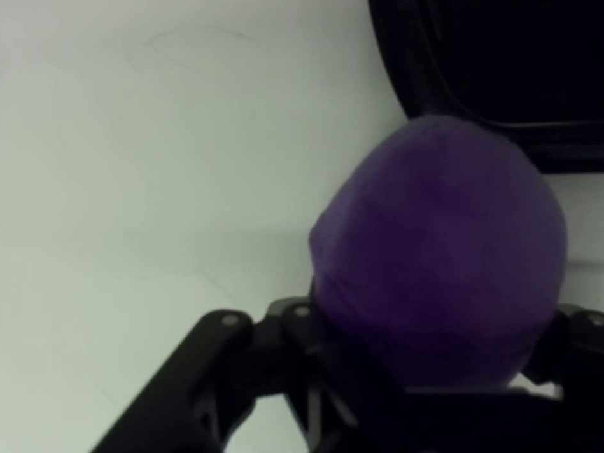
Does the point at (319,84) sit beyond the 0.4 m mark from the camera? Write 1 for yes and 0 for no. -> 0
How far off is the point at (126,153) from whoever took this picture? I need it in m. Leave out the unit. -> 0.203
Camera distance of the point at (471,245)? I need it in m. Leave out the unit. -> 0.116
